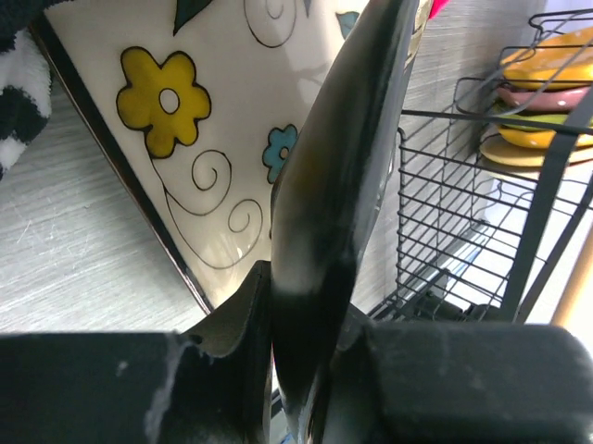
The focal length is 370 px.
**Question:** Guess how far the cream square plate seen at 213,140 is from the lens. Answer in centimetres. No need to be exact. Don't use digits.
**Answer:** Nineteen centimetres.

